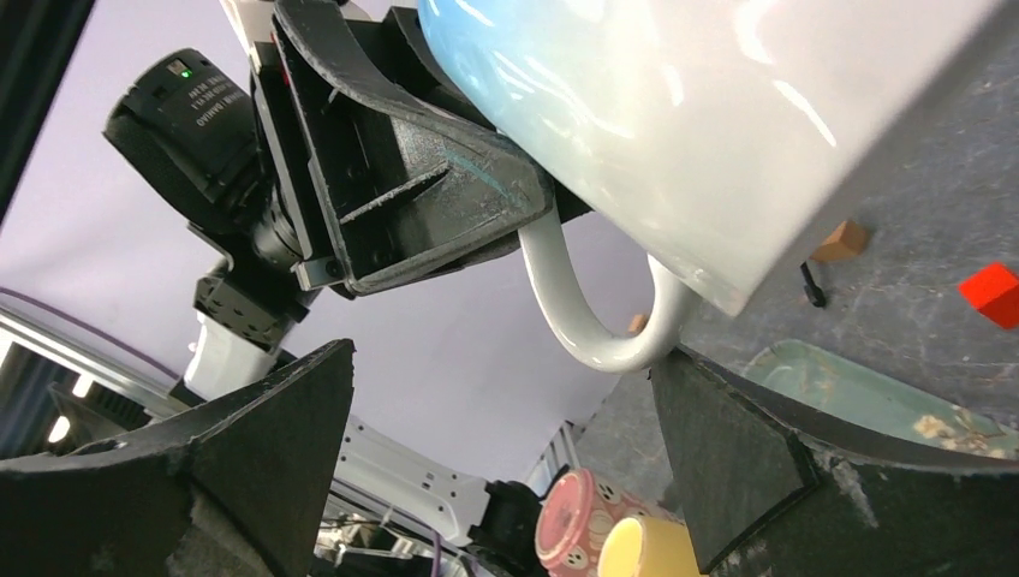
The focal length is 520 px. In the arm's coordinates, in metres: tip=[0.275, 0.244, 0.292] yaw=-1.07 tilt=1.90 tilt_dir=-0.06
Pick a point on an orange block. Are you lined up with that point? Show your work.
Orange block: at (988, 289)
Going straight down, the gripper lands: below the image
Error right in the image ~ 0.139 m
Error up in the image ~ 0.158 m
Image right, in the arm's axes = (cos(yaw), sin(yaw)) = (cos(-1.07), sin(-1.07)) = (0.480, -0.877)
Image up, in the arm's axes = (-sin(yaw), cos(yaw)) = (0.877, 0.480)
Move = error right * image right + error up * image up = 0.139 * (0.480, -0.877) + 0.158 * (0.877, 0.480) = (0.205, -0.046) m
Goal = tip + move = (0.275, 0.244) + (0.205, -0.046) = (0.480, 0.198) m
Distance to move = sqrt(0.205**2 + (-0.046)**2) = 0.210 m
Lined up (within 0.02 m)? 0.210 >= 0.02, so no
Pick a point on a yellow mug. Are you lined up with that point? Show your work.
Yellow mug: at (649, 547)
Going straight down, the gripper lands: below the image
Error right in the image ~ -0.107 m
Error up in the image ~ 0.140 m
Image right, in the arm's axes = (cos(yaw), sin(yaw)) = (cos(-1.07), sin(-1.07)) = (0.480, -0.877)
Image up, in the arm's axes = (-sin(yaw), cos(yaw)) = (0.877, 0.480)
Move = error right * image right + error up * image up = -0.107 * (0.480, -0.877) + 0.140 * (0.877, 0.480) = (0.071, 0.161) m
Goal = tip + move = (0.275, 0.244) + (0.071, 0.161) = (0.346, 0.405) m
Distance to move = sqrt(0.071**2 + 0.161**2) = 0.176 m
Lined up (within 0.02 m)? 0.176 >= 0.02, so no
